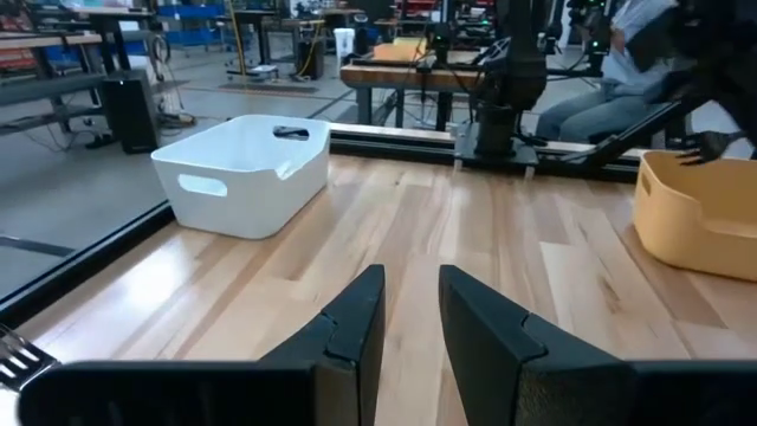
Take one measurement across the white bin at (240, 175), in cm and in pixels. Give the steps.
Real size ~ 19.5 cm
Edge pixels: (173, 208), (328, 146)
Size in pixels = sqrt((328 - 173)**2 + (208 - 146)**2) = 167 px
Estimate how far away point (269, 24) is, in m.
5.311
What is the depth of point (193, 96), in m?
4.597
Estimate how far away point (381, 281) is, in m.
0.093
